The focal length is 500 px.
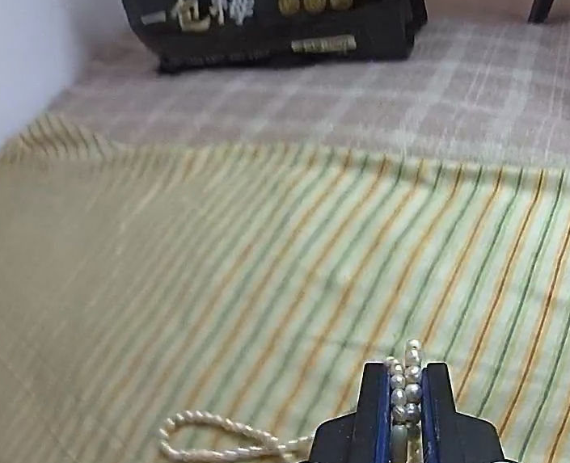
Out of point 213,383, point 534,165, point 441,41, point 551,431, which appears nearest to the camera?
point 551,431

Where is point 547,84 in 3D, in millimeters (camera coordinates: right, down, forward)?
(148, -88, 251)

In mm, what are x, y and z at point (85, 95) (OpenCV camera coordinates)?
(-199, -129, 444)

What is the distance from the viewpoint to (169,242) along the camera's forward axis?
25.0cm

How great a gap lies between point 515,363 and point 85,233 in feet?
0.786

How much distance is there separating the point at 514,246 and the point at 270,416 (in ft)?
0.372

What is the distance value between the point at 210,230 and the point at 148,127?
14.1 cm

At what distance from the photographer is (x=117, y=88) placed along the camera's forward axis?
432 millimetres

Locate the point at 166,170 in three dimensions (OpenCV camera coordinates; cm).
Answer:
(-7.1, -3.6, 28.9)

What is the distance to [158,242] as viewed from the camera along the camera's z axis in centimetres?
25.3

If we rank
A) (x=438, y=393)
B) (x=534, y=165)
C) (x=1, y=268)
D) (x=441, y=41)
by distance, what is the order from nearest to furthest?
1. (x=438, y=393)
2. (x=534, y=165)
3. (x=1, y=268)
4. (x=441, y=41)

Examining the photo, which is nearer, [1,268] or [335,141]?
[335,141]

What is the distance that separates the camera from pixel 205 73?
1.260 feet

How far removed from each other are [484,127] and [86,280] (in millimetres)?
224

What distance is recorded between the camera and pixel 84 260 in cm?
26.3

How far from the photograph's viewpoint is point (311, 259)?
0.694 feet

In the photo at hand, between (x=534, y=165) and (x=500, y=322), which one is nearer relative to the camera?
(x=500, y=322)

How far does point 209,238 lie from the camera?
0.793ft

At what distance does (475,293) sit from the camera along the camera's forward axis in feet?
0.567

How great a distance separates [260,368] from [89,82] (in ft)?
1.308

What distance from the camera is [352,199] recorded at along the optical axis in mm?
228

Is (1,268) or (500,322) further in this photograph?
(1,268)

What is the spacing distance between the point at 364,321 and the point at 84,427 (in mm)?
128
